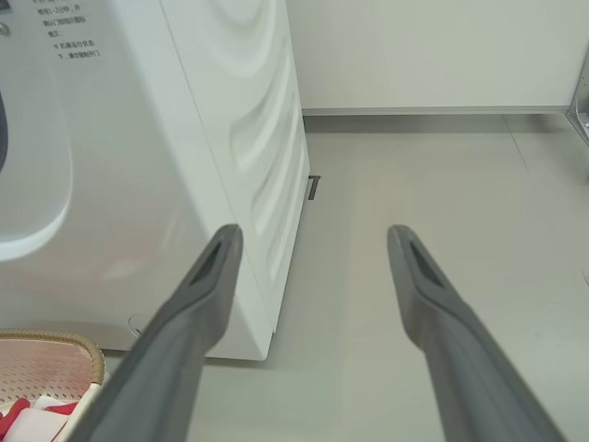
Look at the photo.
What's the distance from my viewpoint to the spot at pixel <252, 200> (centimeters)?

45.8

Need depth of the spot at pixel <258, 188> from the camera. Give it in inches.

19.5

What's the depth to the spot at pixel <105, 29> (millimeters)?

225

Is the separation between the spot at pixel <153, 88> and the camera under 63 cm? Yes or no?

Yes.

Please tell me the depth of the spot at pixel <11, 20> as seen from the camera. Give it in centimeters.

24.7

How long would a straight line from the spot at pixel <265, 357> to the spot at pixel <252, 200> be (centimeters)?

22.1

